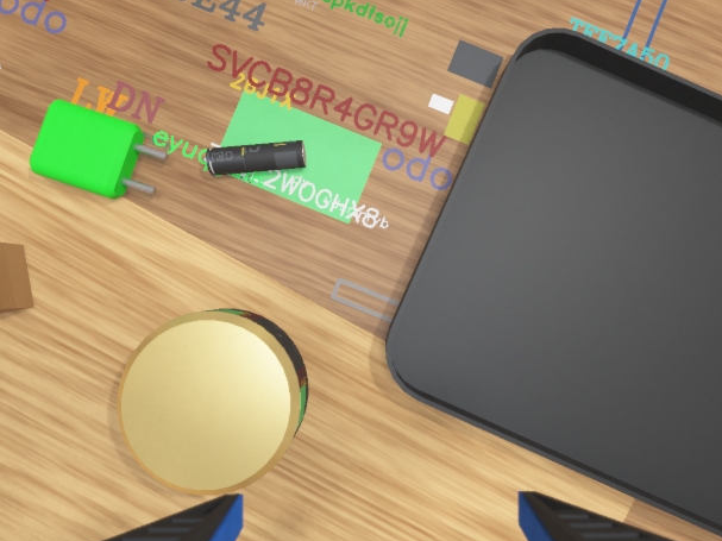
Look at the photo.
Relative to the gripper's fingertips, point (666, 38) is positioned sixteen centimetres right, nineteen centimetres up and fifteen centimetres forward.
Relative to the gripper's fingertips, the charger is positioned fifteen centimetres left, twelve centimetres up and thirteen centimetres forward.
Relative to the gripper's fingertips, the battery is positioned six centimetres left, eleven centimetres up and thirteen centimetres forward.
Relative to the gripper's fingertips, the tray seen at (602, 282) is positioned twelve centimetres right, five centimetres up and fourteen centimetres forward.
